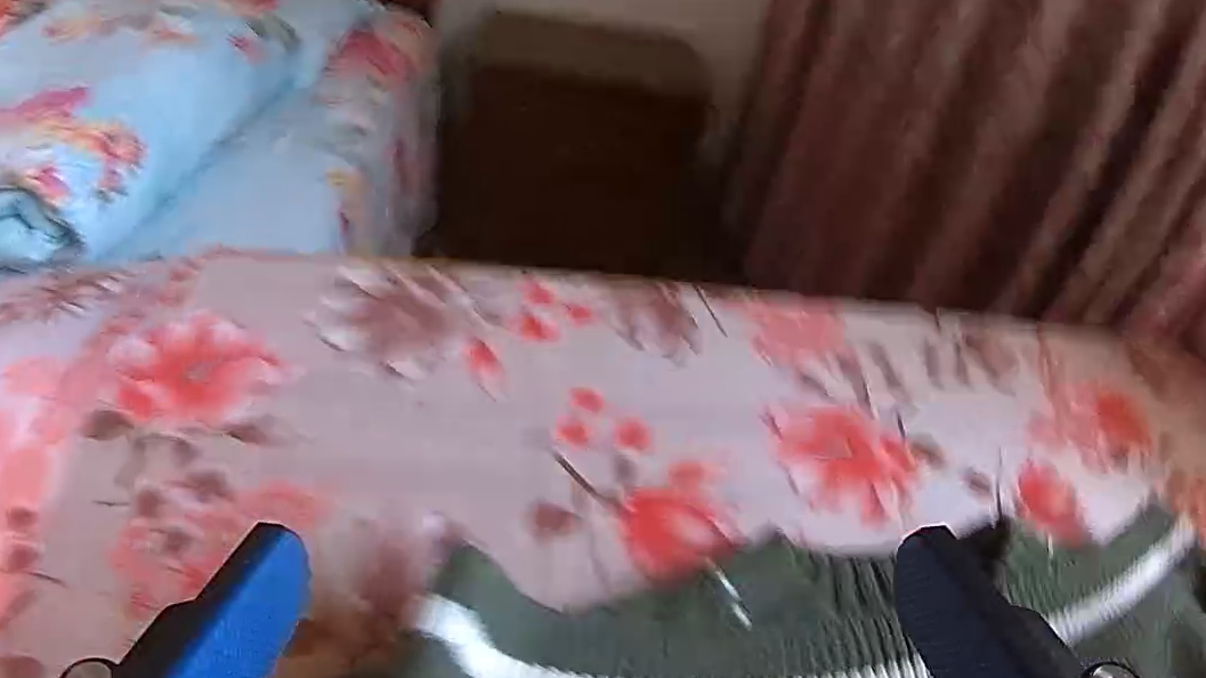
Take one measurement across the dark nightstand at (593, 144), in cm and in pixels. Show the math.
True span ≈ 48.0 cm
Edge pixels: (446, 132), (695, 154)
Apparent span = √((695 − 446)² + (154 − 132)²) = 250 px
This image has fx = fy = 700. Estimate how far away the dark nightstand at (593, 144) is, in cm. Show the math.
Depth = focal length × true span ÷ apparent span = 700 × 48.0 ÷ 250 = 134.4 cm
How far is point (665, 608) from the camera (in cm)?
21.1
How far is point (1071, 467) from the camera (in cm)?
31.4
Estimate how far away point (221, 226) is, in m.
0.655
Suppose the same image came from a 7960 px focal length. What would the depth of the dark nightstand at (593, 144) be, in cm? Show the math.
Depth = focal length × true span ÷ apparent span = 7960 × 48.0 ÷ 250 = 1528.3 cm
